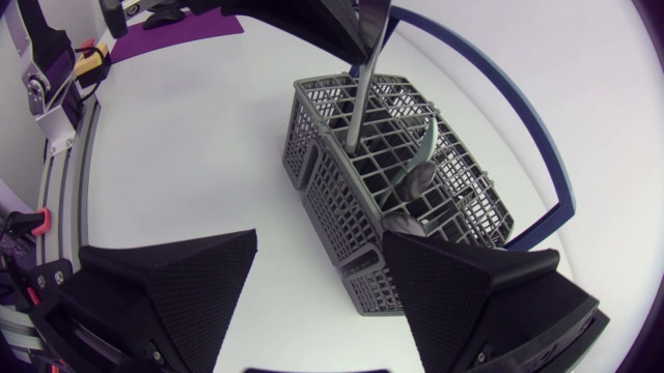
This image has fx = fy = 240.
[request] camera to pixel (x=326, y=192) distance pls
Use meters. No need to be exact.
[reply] Looks like 0.20 meters.
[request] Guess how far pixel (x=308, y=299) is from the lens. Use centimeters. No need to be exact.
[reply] I'd estimate 21 centimeters.
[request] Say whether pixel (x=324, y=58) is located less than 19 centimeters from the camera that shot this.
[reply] no
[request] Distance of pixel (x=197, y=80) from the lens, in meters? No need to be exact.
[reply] 0.34 meters or so.
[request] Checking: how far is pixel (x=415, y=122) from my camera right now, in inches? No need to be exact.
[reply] It's roughly 8 inches from the lens.
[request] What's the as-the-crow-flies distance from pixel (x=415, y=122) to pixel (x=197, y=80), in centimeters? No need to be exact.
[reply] 35 centimeters
